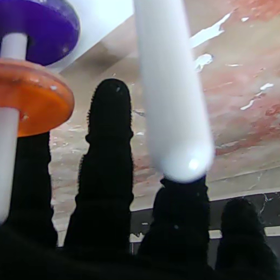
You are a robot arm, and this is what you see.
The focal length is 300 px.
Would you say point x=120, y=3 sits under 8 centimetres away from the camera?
no
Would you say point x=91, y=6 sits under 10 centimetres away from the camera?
no
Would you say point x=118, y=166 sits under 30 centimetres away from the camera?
yes
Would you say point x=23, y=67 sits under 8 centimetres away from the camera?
no
